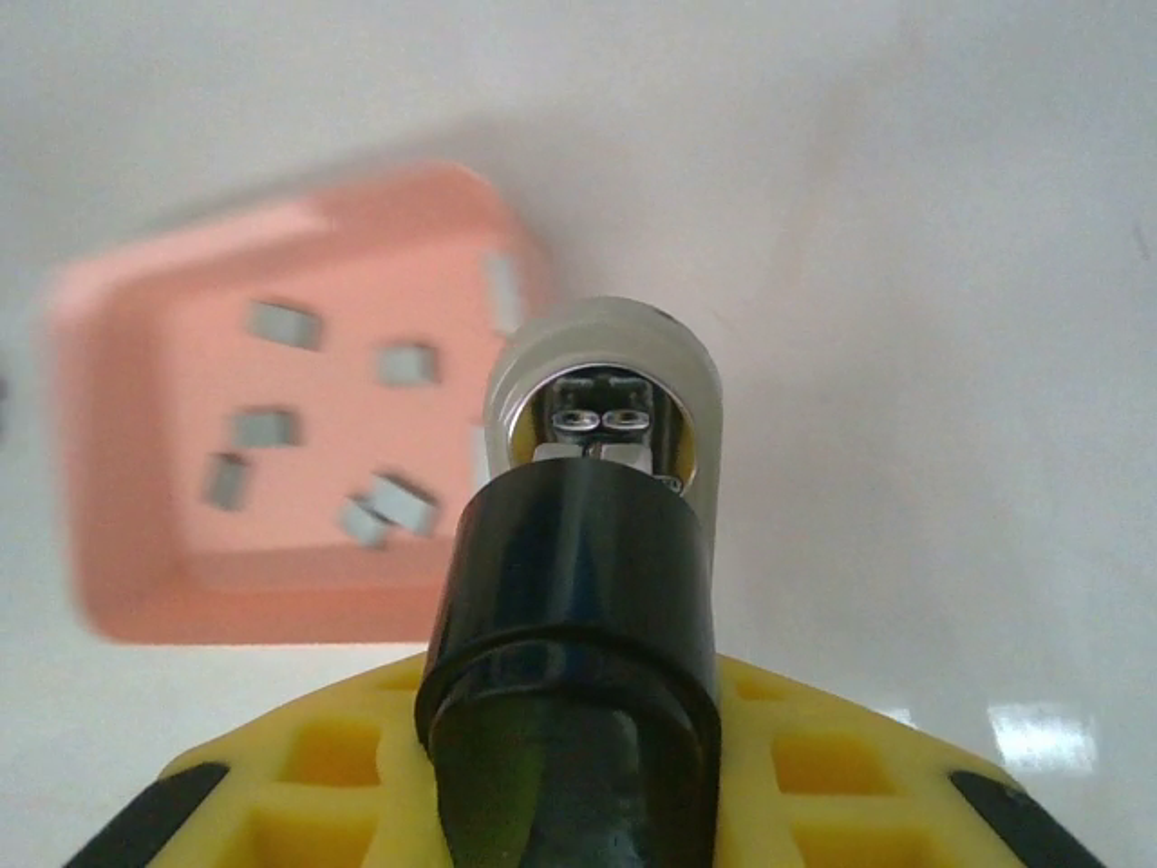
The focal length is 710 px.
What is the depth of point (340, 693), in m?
0.078
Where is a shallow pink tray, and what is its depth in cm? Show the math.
Pixel: (387, 257)
Opposite edges: (291, 203), (319, 640)
Apparent span = √((319 - 291)² + (640 - 203)²) = 438 px
True span ≈ 14.1 cm
Distance from the camera = focal length · true span / apparent span = 710 · 14.1 / 438 = 22.9 cm
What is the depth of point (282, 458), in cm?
26.5
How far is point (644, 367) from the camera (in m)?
0.100
